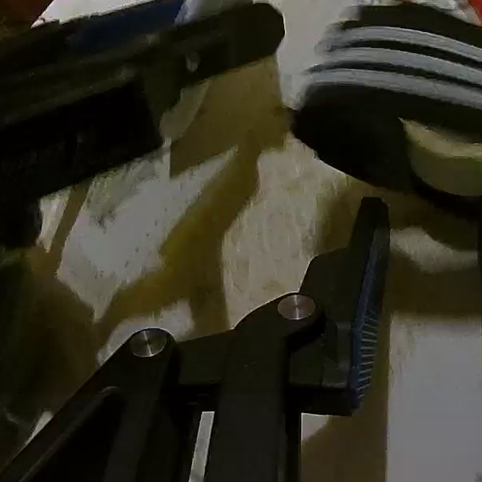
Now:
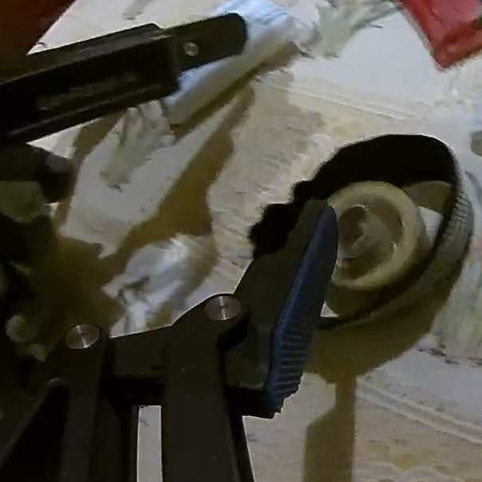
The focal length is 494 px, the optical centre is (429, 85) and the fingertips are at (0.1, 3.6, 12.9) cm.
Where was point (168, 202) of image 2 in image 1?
[163, 257]
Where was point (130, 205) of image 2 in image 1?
[115, 253]
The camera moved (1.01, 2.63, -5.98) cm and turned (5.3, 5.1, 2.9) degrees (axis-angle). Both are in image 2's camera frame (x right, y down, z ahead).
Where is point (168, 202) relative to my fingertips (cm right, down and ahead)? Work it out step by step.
Match in image 1: (163, 257)
Lens distortion: too large to triangulate
Depth ≈ 19.0 cm
Right of the camera ≈ -11.4 cm
Down from the camera ≈ 5.1 cm
Offset = (right, down, depth) - fingertips = (-11.4, 5.1, 19.0) - (0.1, 3.6, 12.9) = (-11.5, 1.5, 6.1) cm
If I closed now, would that point be between the fingertips? no
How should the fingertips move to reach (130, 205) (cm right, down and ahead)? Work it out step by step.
Match in image 1: (115, 253)
Lens distortion: too large to triangulate
Depth ≈ 19.2 cm
Right of the camera ≈ -13.8 cm
Down from the camera ≈ 5.5 cm
Offset = (right, down, depth) - fingertips = (-13.8, 5.5, 19.2) - (0.1, 3.6, 12.9) = (-13.9, 1.9, 6.3) cm
If I closed now, would that point be between the fingertips? no
